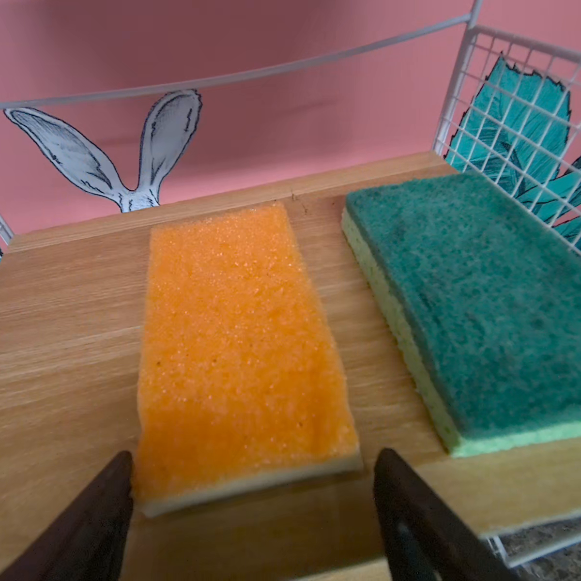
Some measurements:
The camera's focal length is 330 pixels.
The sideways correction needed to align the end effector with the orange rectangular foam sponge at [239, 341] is 0.3 cm left.
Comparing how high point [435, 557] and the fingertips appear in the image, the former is lower.
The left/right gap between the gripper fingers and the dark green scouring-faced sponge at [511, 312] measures 8.9 cm right.
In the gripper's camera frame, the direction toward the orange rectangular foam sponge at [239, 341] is up.
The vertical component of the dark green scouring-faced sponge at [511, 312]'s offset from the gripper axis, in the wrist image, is 3.0 cm up.
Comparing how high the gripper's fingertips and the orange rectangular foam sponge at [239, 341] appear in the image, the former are lower.
